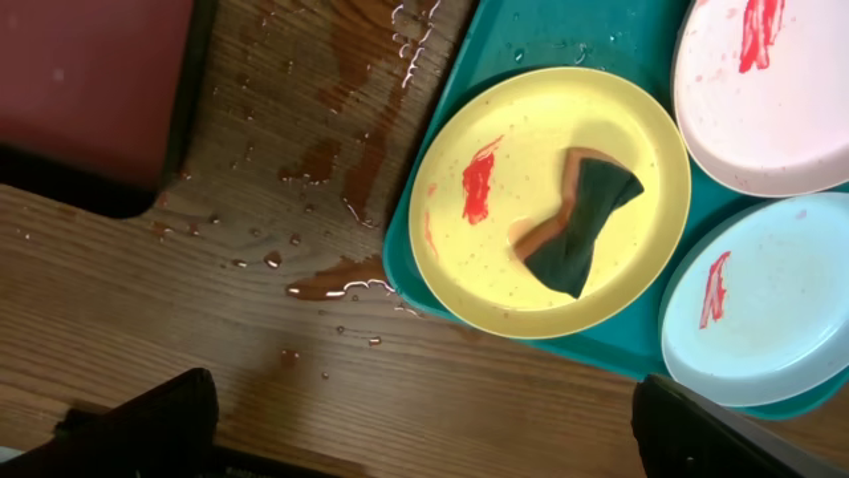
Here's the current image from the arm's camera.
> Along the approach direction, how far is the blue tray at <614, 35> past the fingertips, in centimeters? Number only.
22
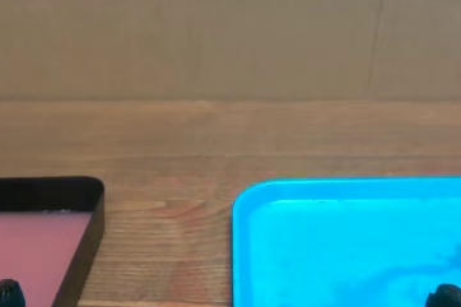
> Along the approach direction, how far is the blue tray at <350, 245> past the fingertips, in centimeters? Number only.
20
